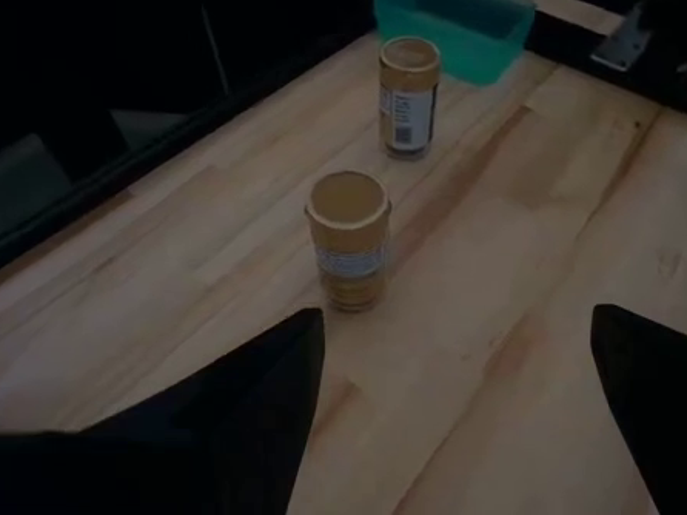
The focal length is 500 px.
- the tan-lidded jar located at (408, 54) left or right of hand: left
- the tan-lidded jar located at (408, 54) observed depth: 470 mm
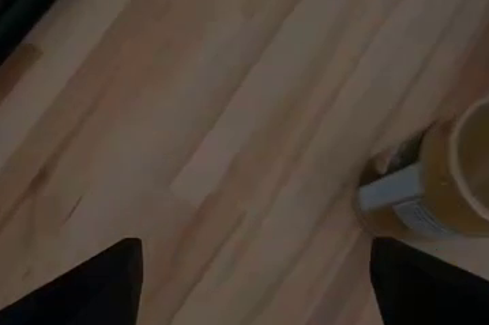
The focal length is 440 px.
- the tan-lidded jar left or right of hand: right
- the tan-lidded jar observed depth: 172 mm
